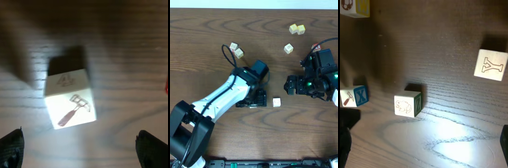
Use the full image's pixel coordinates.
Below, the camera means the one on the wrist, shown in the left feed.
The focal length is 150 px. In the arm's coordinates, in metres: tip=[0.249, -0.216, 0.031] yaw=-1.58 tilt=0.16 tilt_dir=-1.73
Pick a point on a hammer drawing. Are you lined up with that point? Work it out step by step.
Hammer drawing: at (67, 117)
Spot straight below the gripper: (76, 125)
Gap right in the image ≈ -0.006 m
Gap up in the image ≈ 0.007 m
Image right, in the arm's axes = (cos(yaw), sin(yaw)) = (cos(-1.58), sin(-1.58)) = (-0.009, -1.000)
Image up, in the arm's axes = (-sin(yaw), cos(yaw)) = (1.000, -0.009)
Move = gap right × image right + gap up × image up = -0.006 × (-0.009, -1.000) + 0.007 × (1.000, -0.009) = (0.007, 0.006) m
New position = tip + move = (0.249, -0.216) + (0.007, 0.006) = (0.256, -0.210) m
Distance to move = √(0.007² + 0.006²) = 0.009 m
Lined up (within 0.02 m)? 0.009 < 0.02, so yes
